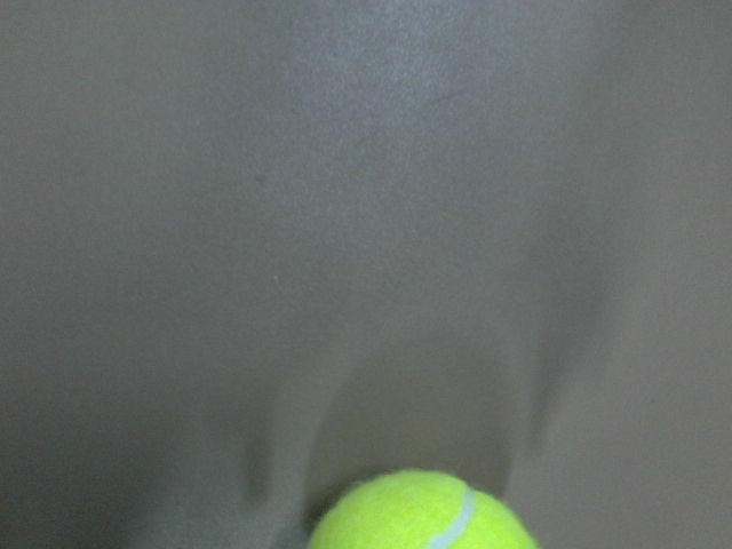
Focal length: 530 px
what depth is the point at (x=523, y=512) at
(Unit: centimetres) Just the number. 19.3
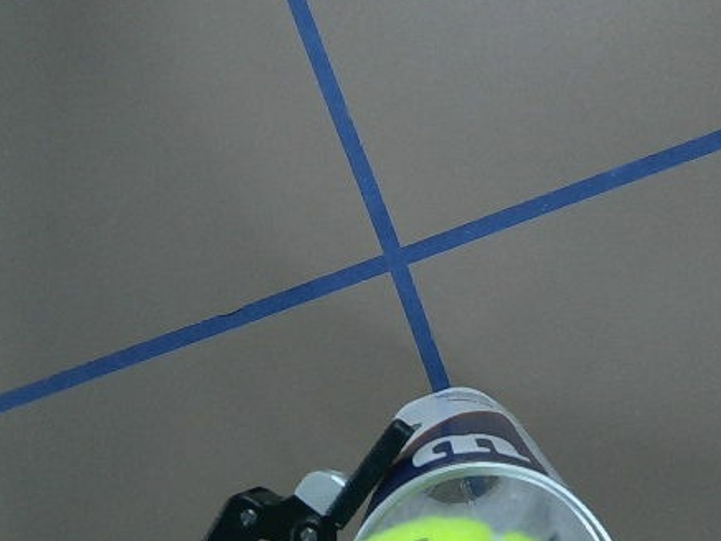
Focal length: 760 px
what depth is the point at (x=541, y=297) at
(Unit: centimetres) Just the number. 40.4
